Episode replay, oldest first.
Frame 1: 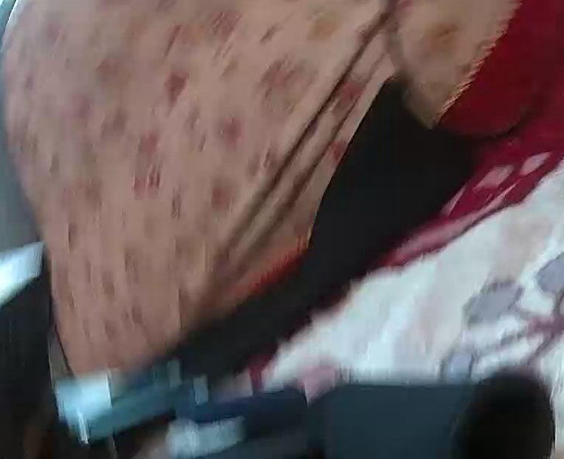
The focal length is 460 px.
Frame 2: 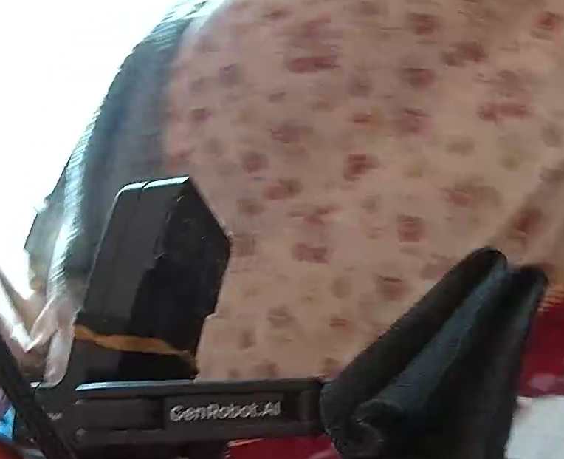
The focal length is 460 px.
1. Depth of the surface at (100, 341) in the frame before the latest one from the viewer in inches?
22.2 in
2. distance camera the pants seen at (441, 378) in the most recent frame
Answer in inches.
3.8 in
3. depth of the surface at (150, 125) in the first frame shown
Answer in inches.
18.6 in
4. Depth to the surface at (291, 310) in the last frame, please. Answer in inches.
20.6 in
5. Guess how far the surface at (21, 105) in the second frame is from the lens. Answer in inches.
63.0 in
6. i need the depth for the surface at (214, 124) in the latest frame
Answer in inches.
23.5 in
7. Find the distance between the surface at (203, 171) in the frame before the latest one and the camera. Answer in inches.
16.9 in
